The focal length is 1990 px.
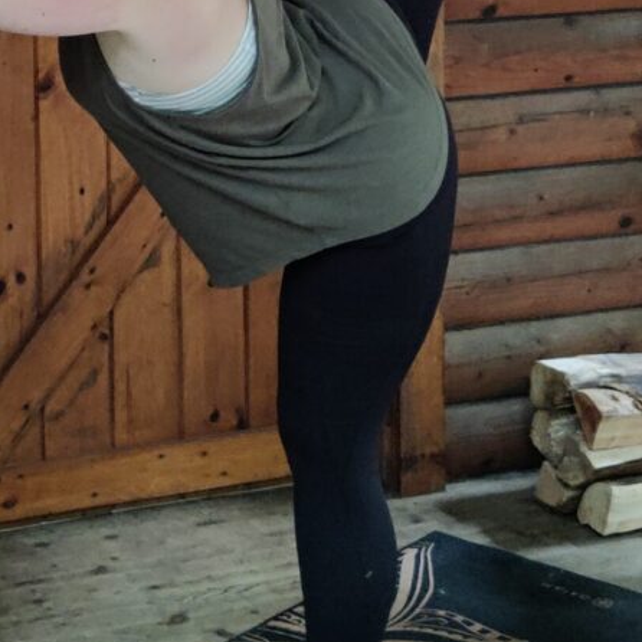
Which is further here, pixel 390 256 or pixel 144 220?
pixel 144 220

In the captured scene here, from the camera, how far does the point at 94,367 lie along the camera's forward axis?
14.1 ft

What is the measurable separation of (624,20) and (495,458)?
105 centimetres

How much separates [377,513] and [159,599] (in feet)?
3.42

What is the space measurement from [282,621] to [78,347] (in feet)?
2.56

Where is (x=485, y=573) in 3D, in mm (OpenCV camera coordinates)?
(329, 506, 4107)

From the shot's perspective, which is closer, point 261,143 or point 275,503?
point 261,143

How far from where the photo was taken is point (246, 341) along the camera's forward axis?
446cm

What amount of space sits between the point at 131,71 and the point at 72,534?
195 cm

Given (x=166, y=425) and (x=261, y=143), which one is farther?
(x=166, y=425)

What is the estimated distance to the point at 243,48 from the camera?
8.49 feet

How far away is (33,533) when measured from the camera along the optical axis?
4.30 meters

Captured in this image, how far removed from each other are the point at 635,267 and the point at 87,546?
1.46m

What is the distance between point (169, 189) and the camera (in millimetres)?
2783

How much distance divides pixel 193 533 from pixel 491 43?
1.26 m

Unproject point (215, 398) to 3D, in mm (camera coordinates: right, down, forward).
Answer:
(-235, 171, 4453)

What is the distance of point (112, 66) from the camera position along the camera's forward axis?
2548mm

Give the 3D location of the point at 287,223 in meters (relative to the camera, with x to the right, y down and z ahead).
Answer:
(-0.05, -0.14, 2.80)

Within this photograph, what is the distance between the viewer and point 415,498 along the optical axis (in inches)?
178

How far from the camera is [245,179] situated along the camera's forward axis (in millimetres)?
2741

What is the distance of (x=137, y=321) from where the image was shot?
433cm
